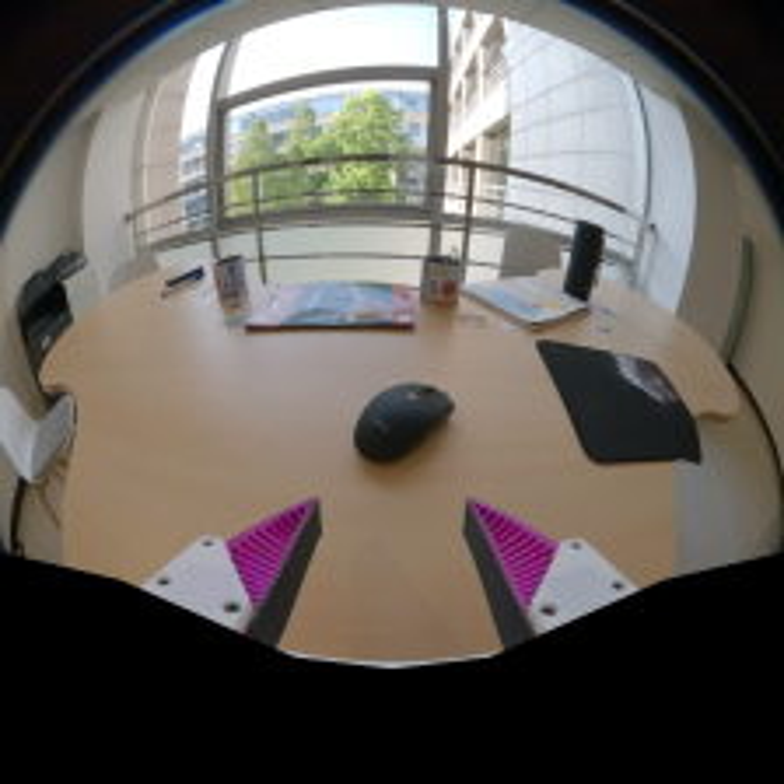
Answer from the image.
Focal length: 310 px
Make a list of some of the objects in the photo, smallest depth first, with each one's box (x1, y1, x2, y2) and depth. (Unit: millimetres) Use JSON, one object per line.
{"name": "black computer mouse", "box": [354, 382, 455, 462], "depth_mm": 270}
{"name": "black mouse pad", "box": [536, 340, 700, 462], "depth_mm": 327}
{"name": "pen holder cup", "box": [420, 256, 462, 304], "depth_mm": 484}
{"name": "colorful magazine", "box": [245, 280, 416, 332], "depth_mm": 524}
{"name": "printed can", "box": [214, 256, 248, 304], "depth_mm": 533}
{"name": "black cylindrical speaker", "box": [564, 220, 606, 301], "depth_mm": 559}
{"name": "colorful magazine", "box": [462, 276, 592, 329], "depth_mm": 560}
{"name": "white chair", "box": [500, 224, 560, 276], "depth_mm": 1253}

